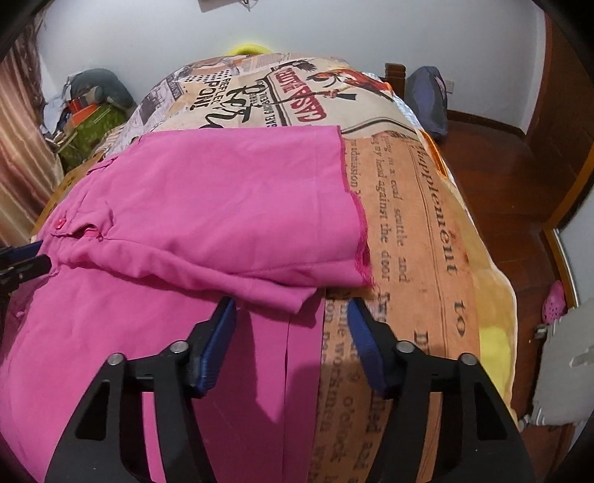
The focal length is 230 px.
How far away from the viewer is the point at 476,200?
785 mm

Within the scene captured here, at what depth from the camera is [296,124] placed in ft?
0.83

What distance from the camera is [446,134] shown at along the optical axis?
36.83 inches

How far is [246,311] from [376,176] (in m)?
0.14

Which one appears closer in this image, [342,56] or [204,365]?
[204,365]

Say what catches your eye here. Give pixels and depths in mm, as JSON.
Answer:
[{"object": "newspaper-print bedspread", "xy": [420, 238], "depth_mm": 144}]

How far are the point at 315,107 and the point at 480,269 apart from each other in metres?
0.27

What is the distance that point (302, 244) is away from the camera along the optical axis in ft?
0.36

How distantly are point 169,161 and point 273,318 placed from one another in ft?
0.55

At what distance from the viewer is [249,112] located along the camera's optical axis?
11.13 inches

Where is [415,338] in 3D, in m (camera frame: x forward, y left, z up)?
(0.106, -0.069, -0.051)

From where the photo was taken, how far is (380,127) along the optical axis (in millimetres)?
210

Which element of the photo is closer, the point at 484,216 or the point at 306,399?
the point at 306,399

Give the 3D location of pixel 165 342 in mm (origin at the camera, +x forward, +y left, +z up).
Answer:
(111, 73, -56)

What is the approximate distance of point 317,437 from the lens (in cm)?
8.0

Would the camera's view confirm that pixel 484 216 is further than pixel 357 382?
Yes

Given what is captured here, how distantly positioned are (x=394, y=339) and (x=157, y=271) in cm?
12.5

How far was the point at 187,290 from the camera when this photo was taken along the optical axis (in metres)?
0.13
